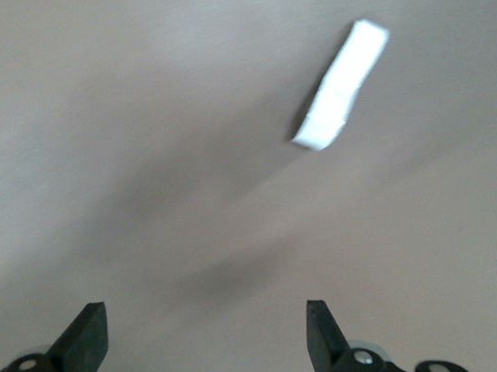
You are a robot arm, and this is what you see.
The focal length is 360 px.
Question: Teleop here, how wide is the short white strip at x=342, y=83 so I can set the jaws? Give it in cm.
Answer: 2.2 centimeters.

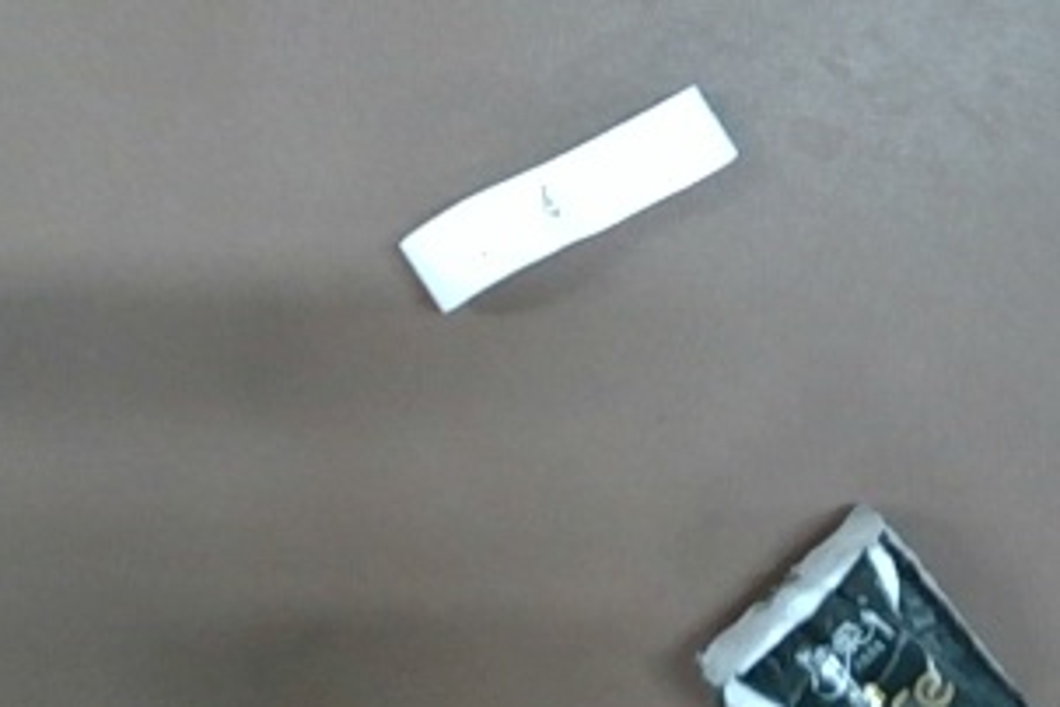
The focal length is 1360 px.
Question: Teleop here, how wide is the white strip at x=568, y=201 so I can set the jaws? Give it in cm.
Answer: 1.9 centimeters.

